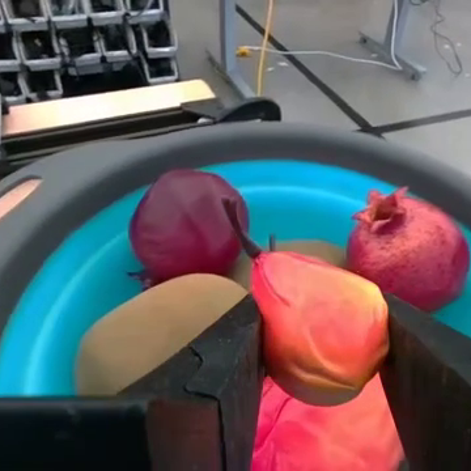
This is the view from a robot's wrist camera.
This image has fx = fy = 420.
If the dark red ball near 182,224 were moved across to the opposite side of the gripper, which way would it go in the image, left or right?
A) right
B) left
A
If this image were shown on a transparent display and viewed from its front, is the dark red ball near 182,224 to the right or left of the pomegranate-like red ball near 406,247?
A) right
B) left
B
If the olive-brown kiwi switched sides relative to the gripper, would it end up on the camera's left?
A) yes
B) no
B
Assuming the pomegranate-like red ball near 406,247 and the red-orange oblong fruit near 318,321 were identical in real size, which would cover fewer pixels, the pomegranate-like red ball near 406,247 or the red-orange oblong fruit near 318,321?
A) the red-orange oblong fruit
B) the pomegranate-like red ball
B
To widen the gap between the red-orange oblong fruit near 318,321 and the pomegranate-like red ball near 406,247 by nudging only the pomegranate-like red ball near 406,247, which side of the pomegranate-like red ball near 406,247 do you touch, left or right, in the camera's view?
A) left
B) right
A
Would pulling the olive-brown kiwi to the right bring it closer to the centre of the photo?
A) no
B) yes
B
